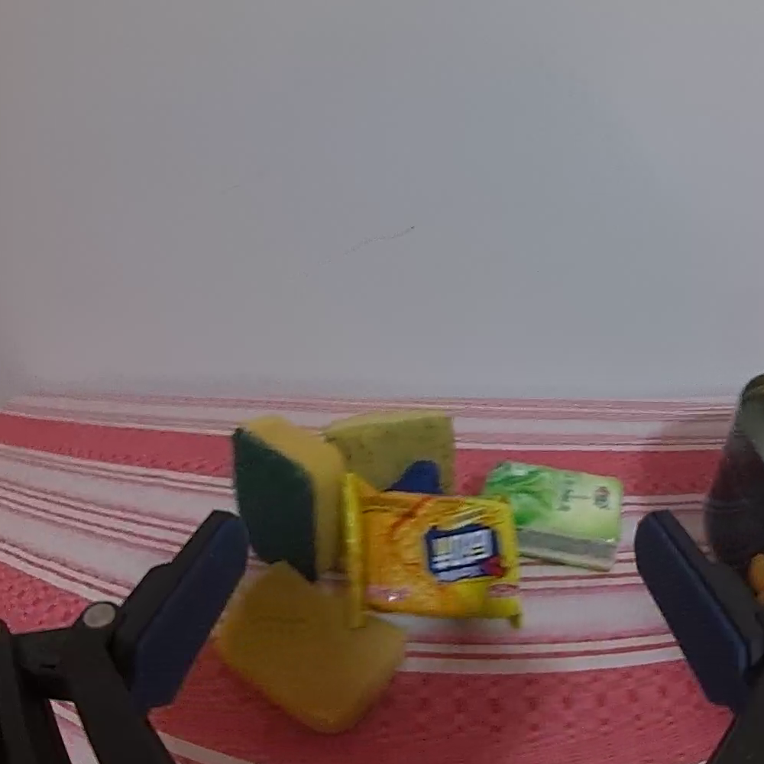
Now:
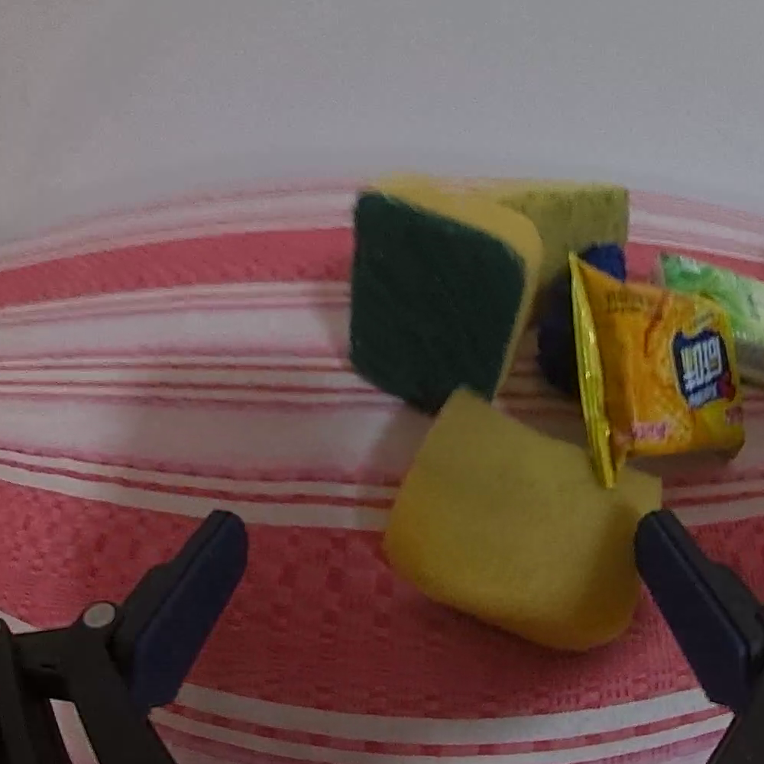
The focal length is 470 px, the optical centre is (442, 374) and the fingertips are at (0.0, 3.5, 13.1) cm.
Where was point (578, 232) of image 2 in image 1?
[407, 452]
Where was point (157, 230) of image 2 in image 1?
[147, 420]
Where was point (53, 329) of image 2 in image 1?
[59, 476]
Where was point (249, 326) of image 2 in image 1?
[190, 504]
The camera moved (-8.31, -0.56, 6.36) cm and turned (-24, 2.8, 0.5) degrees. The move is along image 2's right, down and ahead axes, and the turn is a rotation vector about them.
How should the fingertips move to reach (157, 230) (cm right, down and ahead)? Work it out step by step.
In image 1: (147, 420)
Lens distortion: too large to triangulate
Estimated depth ≈ 24.6 cm
Right of the camera ≈ -17.9 cm
Down from the camera ≈ -9.1 cm
Offset = (right, down, depth) − fingertips = (-17.9, -9.1, 24.6) − (0.0, 3.5, 13.1) = (-17.9, -12.6, 11.5) cm
Is that point where the fingertips would close? no
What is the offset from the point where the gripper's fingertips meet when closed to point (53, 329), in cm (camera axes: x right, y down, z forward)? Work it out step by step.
In image 1: (59, 476)
Lens distortion: too large to triangulate
Estimated depth ≈ 18.7 cm
Right of the camera ≈ -20.9 cm
Down from the camera ≈ -2.4 cm
Offset = (right, down, depth) − fingertips = (-20.9, -2.4, 18.7) − (0.0, 3.5, 13.1) = (-20.9, -5.9, 5.6) cm
Is that point where the fingertips would close? no
